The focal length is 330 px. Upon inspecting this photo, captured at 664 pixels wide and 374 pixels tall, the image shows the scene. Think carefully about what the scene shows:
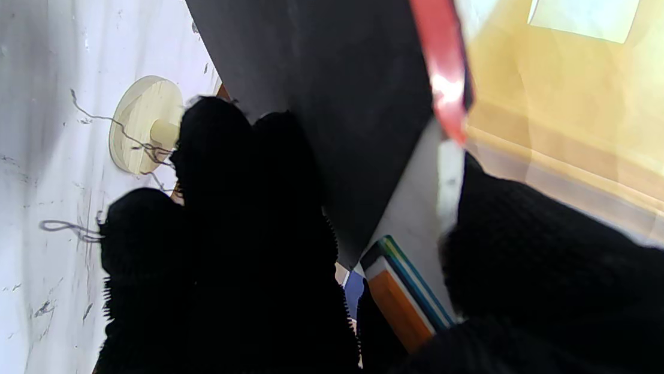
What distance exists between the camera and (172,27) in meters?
0.28

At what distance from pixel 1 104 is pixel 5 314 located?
0.479 feet

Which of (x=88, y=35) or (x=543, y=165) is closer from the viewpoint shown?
(x=88, y=35)

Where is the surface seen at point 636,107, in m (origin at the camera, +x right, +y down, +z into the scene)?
(0.489, -0.127, 0.550)

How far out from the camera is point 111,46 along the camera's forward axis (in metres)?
0.22

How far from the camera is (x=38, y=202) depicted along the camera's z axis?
7.95 inches

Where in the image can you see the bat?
(353, 87)

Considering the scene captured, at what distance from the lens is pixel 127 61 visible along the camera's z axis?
240mm

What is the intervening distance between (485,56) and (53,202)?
59.8cm

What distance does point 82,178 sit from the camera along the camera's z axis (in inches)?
9.23

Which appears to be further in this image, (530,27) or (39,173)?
(530,27)

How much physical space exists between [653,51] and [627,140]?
16.3cm

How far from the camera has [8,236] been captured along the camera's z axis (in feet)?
0.61

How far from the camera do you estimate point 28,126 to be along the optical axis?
177 mm

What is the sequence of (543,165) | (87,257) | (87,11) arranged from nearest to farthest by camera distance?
(87,11) → (87,257) → (543,165)

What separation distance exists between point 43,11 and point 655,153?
0.76 metres

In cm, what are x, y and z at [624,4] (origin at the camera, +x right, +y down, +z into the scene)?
(49.3, -30.7, 57.7)

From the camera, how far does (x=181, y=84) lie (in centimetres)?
33.0
